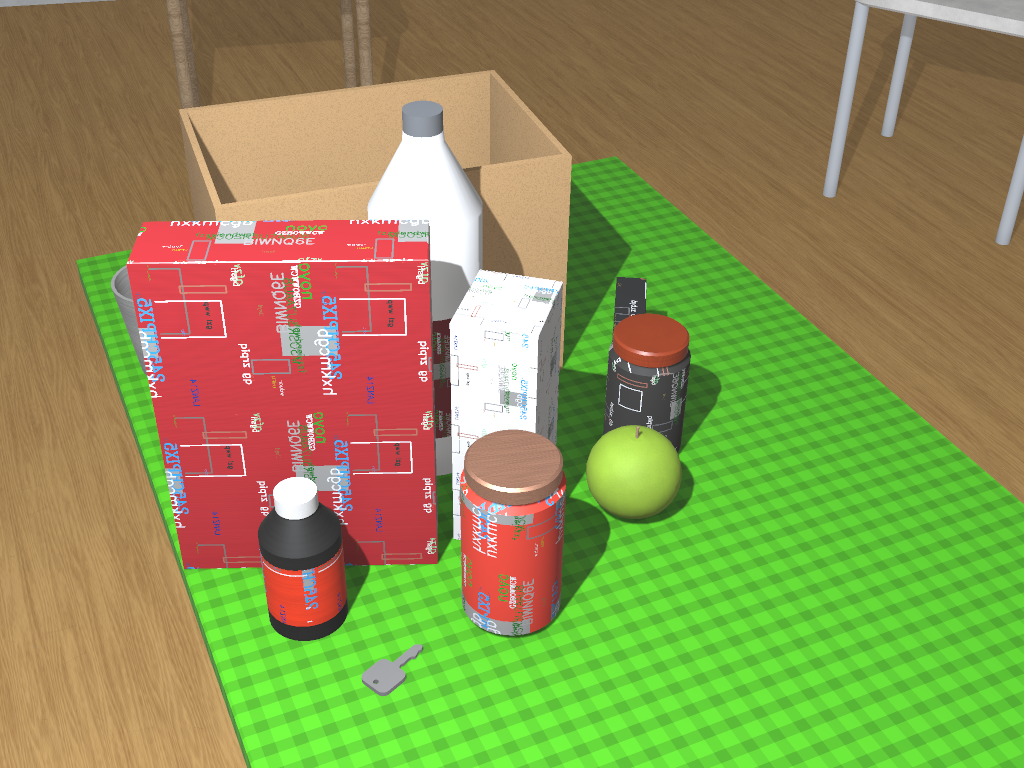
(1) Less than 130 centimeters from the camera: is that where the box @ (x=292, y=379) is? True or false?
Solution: true
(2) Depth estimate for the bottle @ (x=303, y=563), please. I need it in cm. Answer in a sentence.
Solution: It's 87.8 centimeters away.
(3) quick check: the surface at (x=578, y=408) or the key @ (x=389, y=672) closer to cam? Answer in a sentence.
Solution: The key @ (x=389, y=672) is the nearer one.
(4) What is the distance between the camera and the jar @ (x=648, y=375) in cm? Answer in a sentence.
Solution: I'd estimate 102.8 centimeters.
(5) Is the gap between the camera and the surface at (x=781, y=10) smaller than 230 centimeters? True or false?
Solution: false
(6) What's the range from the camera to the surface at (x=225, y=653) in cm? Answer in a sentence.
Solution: I'd say 91.1 centimeters.
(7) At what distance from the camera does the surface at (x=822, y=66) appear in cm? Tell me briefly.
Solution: Somewhere near 342.8 centimeters.
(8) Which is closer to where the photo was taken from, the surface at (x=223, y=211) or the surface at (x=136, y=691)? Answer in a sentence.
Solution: The surface at (x=223, y=211) is nearer.
